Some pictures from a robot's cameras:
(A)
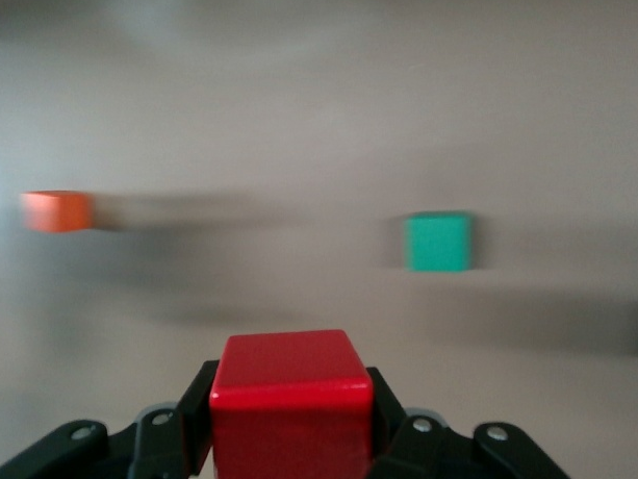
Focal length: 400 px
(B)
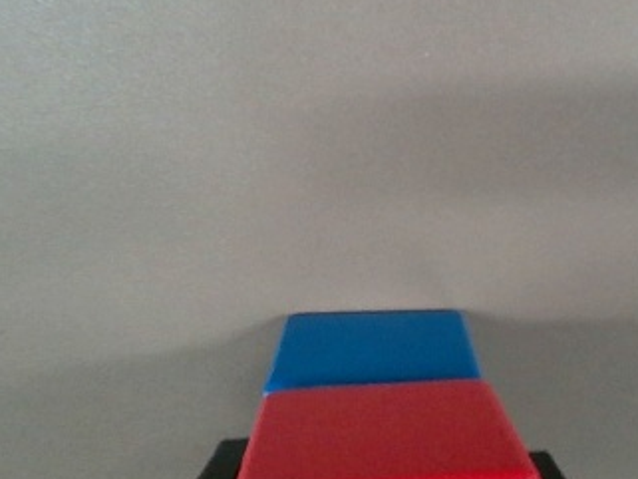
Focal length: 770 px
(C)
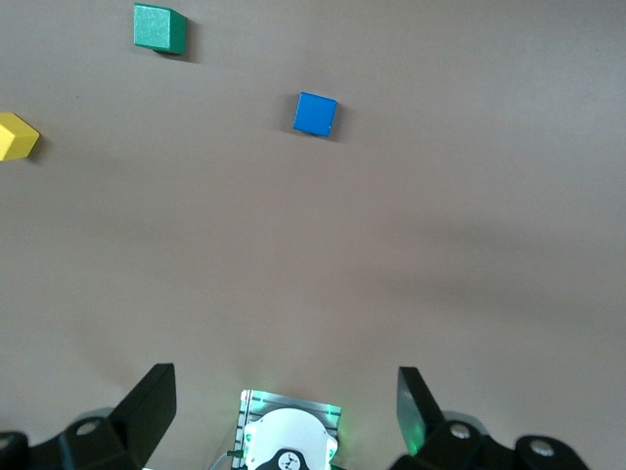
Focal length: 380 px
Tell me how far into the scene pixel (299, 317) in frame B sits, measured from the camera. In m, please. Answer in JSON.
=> {"answer_m": 0.223}
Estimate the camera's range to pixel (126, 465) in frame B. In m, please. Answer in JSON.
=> {"answer_m": 0.243}
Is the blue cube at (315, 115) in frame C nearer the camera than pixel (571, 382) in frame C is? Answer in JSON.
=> {"answer": true}
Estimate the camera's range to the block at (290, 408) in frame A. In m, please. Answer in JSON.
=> {"answer_m": 0.135}
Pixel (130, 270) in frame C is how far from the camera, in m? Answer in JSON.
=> {"answer_m": 0.662}
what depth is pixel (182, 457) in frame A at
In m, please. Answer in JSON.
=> {"answer_m": 0.096}
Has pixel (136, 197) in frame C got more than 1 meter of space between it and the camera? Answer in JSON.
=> {"answer": false}
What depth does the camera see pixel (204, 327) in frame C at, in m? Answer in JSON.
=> {"answer_m": 0.692}
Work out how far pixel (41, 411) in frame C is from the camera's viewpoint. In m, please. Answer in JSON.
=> {"answer_m": 0.780}
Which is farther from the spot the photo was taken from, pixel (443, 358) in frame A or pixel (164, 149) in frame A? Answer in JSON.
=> {"answer": "pixel (164, 149) in frame A"}
